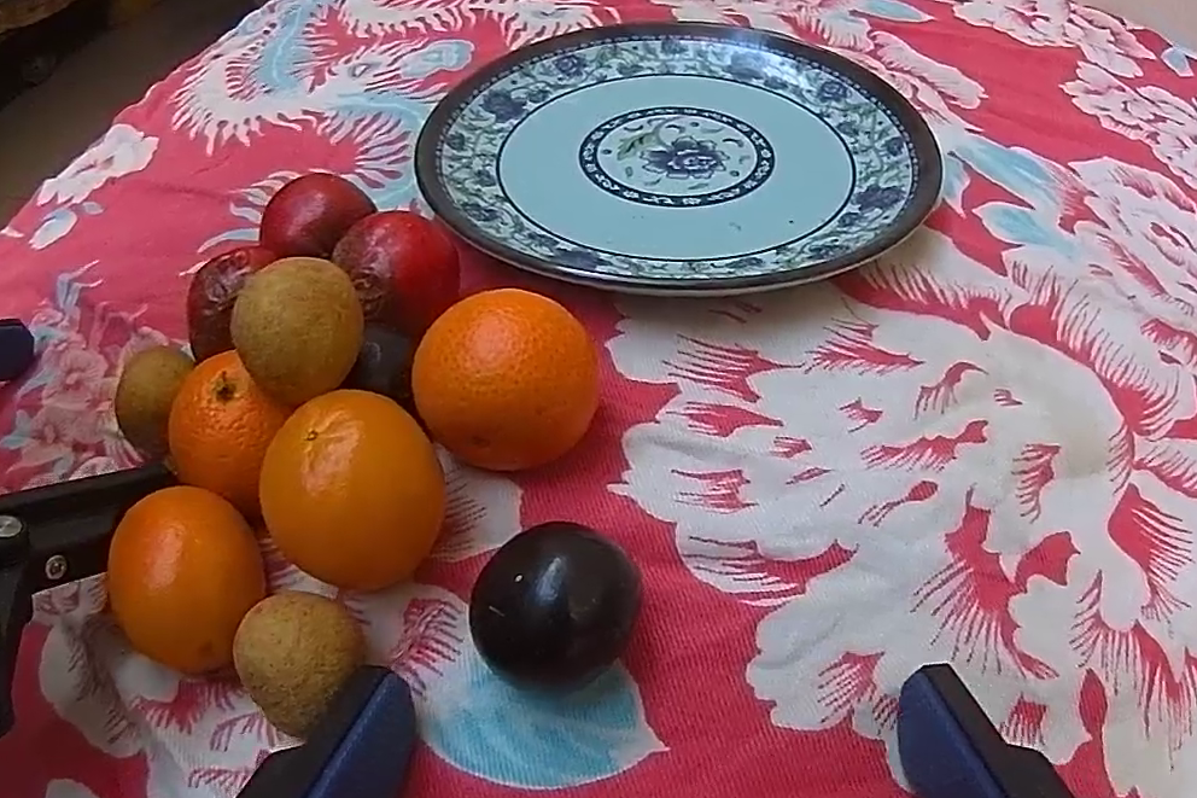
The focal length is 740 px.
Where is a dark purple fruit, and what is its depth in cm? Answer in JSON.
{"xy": [553, 604], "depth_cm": 10.7}
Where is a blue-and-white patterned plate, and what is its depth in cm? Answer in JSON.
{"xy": [628, 157], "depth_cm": 20.1}
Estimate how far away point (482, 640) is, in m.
0.110
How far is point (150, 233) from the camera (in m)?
0.197
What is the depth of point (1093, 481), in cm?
14.4
